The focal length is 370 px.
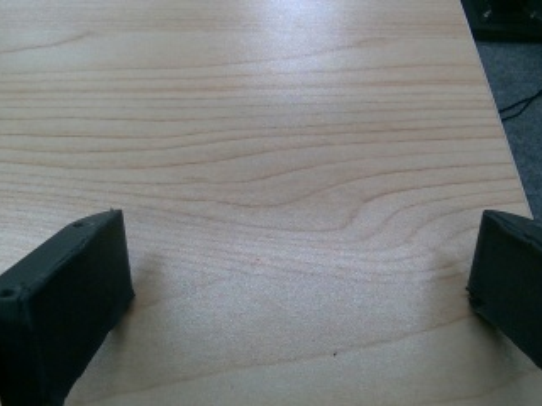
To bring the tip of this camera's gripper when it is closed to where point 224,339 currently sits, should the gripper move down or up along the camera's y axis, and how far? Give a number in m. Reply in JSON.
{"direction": "down", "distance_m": 0.028}

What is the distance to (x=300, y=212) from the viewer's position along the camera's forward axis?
0.359ft

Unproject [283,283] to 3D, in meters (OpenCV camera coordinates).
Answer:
(0.003, 0.022, 0.100)

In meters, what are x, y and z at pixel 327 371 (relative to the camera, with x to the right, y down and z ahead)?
(0.014, 0.041, 0.089)

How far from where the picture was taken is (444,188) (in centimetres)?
11.3

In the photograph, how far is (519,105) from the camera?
94.5cm

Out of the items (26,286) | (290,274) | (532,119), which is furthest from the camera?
(532,119)

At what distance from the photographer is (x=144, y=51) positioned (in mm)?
141

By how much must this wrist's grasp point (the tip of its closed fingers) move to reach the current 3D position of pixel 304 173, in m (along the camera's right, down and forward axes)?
(0.002, -0.016, 0.003)

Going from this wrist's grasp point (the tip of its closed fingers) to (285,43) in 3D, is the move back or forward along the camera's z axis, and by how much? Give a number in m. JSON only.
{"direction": "forward", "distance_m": 0.031}

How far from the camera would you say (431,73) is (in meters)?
0.135

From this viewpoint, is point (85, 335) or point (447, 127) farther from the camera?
point (447, 127)

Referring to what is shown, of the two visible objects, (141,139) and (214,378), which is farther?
(141,139)

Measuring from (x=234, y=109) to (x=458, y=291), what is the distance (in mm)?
89

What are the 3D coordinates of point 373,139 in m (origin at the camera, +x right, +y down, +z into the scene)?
(0.034, -0.021, 0.122)

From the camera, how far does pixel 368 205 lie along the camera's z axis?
110mm

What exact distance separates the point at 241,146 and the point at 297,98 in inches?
1.09

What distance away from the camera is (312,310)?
0.096 metres

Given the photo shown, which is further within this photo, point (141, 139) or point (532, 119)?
point (532, 119)

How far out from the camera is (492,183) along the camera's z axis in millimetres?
114

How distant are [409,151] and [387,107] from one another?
0.063ft

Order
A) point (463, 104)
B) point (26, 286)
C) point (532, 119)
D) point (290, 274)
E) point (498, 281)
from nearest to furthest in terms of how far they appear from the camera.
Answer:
1. point (26, 286)
2. point (498, 281)
3. point (290, 274)
4. point (463, 104)
5. point (532, 119)

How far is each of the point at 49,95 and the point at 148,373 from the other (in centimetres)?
10.3

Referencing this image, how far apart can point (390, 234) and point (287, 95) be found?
0.060 metres

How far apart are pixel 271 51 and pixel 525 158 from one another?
95.8 cm

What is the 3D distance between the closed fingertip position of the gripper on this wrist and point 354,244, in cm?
1.8

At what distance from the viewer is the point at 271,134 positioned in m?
0.123
